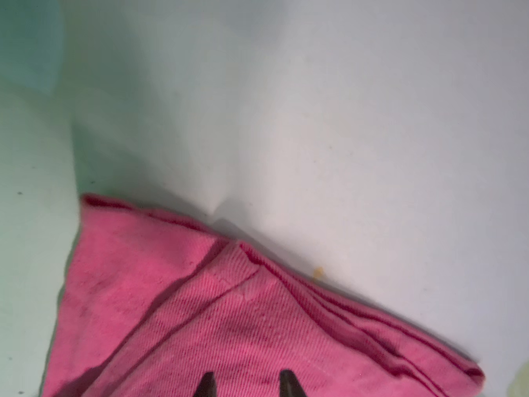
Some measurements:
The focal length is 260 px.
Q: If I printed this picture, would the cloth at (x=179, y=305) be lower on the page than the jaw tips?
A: no
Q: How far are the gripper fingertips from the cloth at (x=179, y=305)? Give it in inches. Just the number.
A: 1.9
